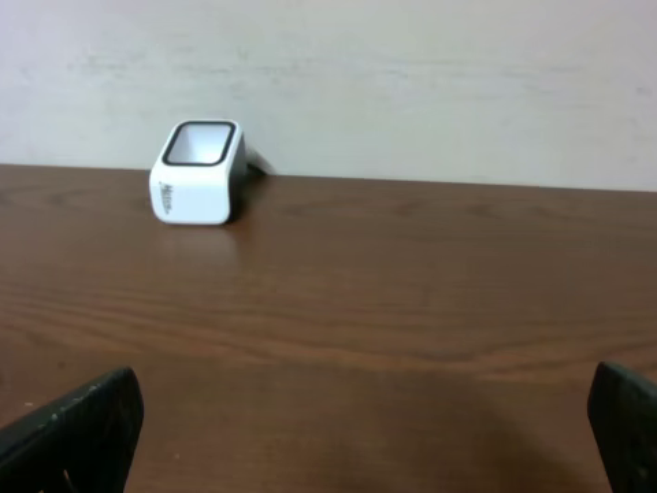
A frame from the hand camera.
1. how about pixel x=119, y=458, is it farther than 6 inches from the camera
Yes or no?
No.
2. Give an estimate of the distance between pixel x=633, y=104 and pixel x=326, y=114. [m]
0.370
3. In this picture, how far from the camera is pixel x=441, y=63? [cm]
51.5
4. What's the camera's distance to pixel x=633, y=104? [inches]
19.6
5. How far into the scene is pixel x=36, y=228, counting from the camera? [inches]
20.2
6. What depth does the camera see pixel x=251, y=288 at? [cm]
40.4
